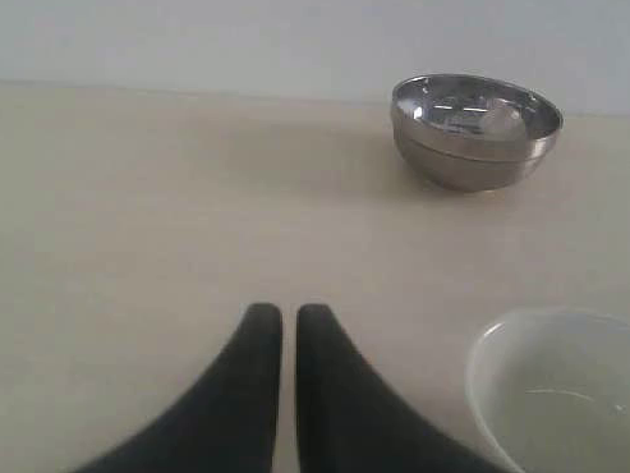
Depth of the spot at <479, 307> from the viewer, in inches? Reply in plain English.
The distance between the lens and the spot at <479, 307> is 16.2 in.
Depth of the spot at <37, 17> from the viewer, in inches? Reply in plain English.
The distance between the lens and the spot at <37, 17> is 23.7 in.
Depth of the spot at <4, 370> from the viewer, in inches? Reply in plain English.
The distance between the lens and the spot at <4, 370> is 13.5 in.
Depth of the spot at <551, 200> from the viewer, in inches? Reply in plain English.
The distance between the lens and the spot at <551, 200> is 20.7 in.
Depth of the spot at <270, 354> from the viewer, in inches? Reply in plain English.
The distance between the lens and the spot at <270, 354> is 3.7 in.
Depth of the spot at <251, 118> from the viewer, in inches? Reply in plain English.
The distance between the lens and the spot at <251, 118> is 24.5 in.
